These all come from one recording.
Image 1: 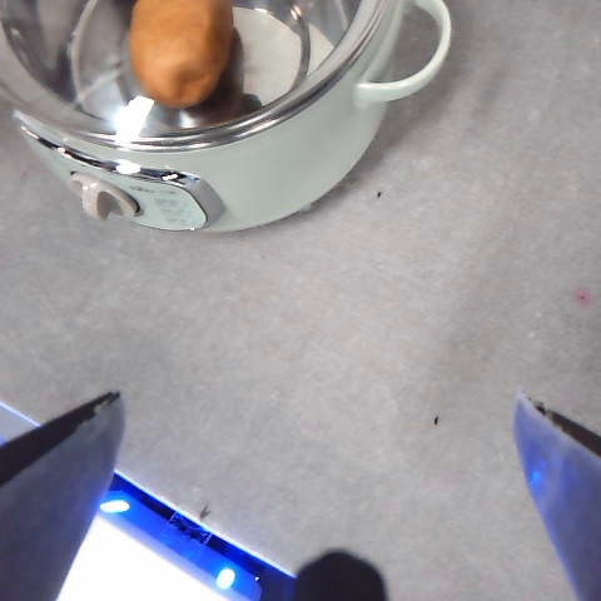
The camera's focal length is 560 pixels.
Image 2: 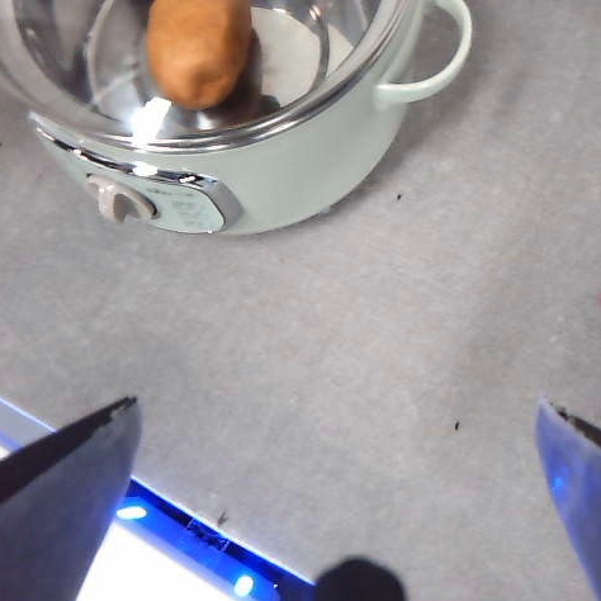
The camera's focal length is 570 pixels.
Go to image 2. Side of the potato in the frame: left.
